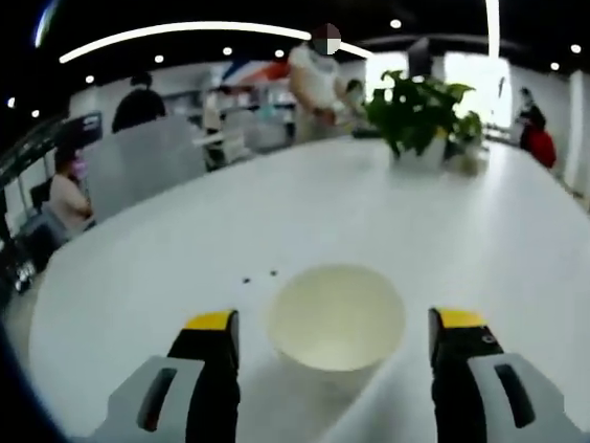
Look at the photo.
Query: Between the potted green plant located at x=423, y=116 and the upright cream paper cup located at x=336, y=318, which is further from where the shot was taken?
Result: The potted green plant is further away.
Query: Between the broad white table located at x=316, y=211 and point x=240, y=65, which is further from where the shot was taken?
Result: Point x=240, y=65 is further away.
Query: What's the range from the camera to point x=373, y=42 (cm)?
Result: Approximately 365.3 cm.
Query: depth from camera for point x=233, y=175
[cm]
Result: Looks like 70.1 cm.
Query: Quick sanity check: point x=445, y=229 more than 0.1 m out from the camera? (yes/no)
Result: yes
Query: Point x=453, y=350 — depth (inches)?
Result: The depth is 2.2 in.
